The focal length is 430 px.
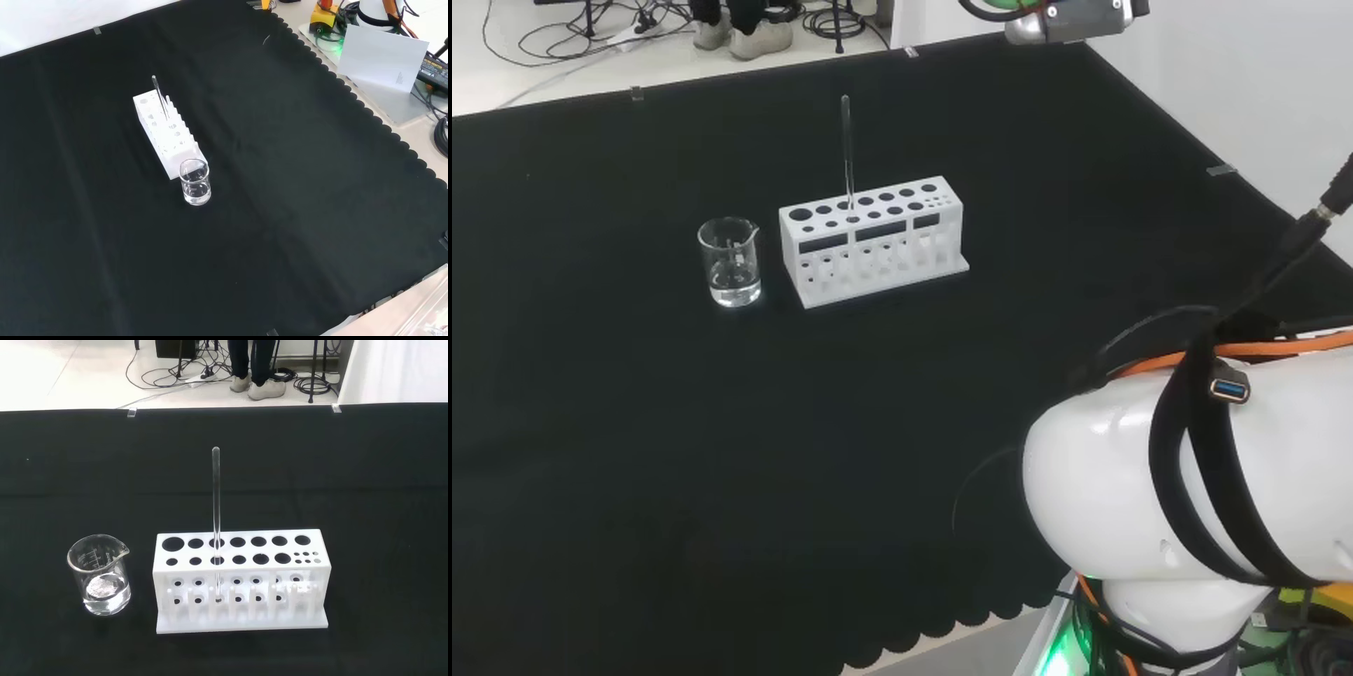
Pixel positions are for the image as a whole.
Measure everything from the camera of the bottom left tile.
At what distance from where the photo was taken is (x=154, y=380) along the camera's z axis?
2816 mm

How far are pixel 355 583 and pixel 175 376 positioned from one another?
2.51m

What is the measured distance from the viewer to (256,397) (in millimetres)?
2717

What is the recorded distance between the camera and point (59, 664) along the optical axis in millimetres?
539

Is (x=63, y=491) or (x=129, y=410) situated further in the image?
(x=129, y=410)

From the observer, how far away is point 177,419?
3.329 ft

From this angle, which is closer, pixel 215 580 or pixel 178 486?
pixel 215 580

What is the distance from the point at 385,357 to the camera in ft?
5.33

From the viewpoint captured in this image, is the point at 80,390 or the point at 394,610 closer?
the point at 394,610

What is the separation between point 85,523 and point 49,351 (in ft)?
9.50

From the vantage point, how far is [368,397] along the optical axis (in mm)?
1767

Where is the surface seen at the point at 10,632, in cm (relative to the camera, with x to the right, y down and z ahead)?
(-28.7, 16.5, 57.5)

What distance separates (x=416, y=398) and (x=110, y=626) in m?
1.30

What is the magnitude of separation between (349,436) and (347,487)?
0.627 ft

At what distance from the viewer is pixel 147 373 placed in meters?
2.89

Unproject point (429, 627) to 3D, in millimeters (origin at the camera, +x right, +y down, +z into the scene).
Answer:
(273, 160, 580)

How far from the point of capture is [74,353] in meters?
3.15
